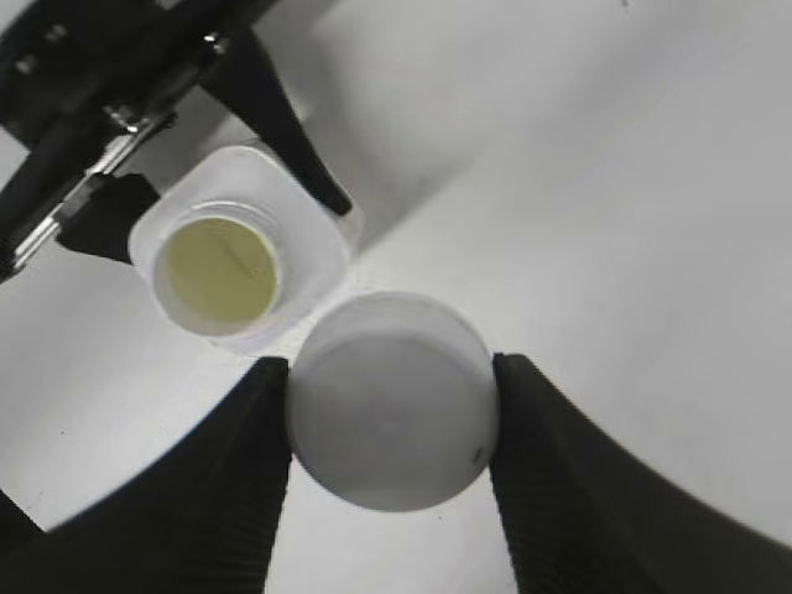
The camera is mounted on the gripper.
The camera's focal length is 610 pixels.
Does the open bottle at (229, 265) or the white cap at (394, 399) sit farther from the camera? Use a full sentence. Of the open bottle at (229, 265) and the white cap at (394, 399), the more distant from the viewpoint is the open bottle.
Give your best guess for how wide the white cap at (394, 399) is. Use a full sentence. The true width of the white cap at (394, 399) is 1.5 inches.
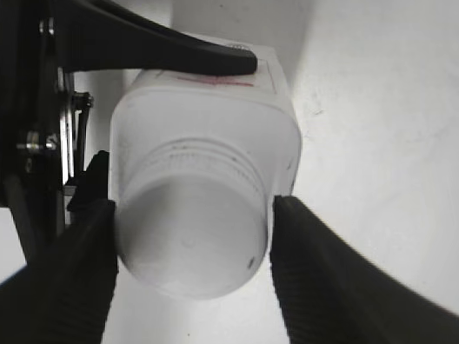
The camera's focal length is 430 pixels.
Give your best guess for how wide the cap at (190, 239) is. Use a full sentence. The true width of the cap at (190, 239) is 1.5 inches.
